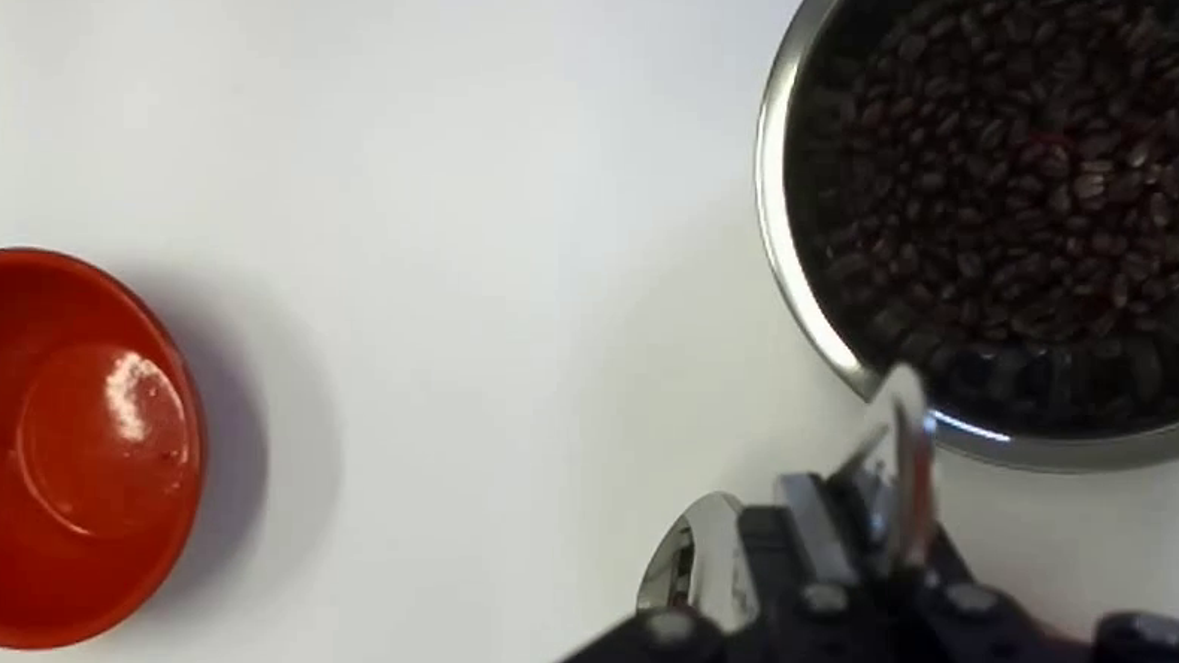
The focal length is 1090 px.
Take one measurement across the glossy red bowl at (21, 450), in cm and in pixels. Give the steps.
Real size ≈ 16.0 cm
Edge pixels: (25, 250), (25, 648)
Size in pixels = 648 - 250 = 398 px
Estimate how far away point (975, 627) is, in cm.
12.4
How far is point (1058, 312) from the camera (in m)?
0.40
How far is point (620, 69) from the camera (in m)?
0.45
